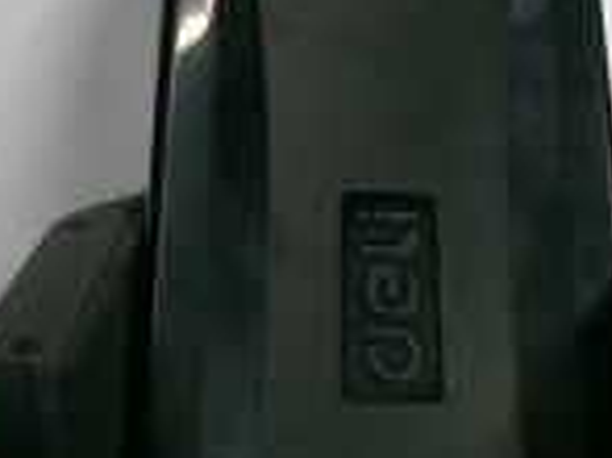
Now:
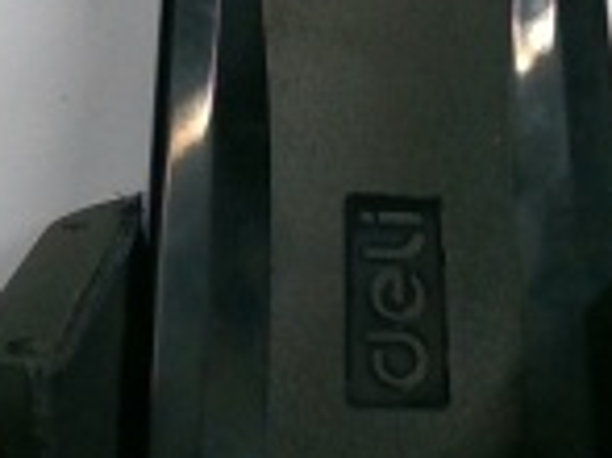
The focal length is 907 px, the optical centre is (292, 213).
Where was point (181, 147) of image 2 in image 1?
moved
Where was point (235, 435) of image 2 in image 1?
moved
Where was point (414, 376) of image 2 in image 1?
moved
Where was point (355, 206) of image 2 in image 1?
moved
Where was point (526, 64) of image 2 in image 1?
moved
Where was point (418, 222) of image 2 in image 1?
moved
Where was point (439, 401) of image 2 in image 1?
moved
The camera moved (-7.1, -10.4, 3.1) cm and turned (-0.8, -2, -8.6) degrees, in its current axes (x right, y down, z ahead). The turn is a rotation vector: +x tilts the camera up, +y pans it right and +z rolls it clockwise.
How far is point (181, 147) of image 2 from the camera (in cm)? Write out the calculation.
In image 1: it moved, so can't triangulate
Depth ~ 8.4 cm
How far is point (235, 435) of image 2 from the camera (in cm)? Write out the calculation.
In image 1: it moved, so can't triangulate
Depth ~ 7.7 cm
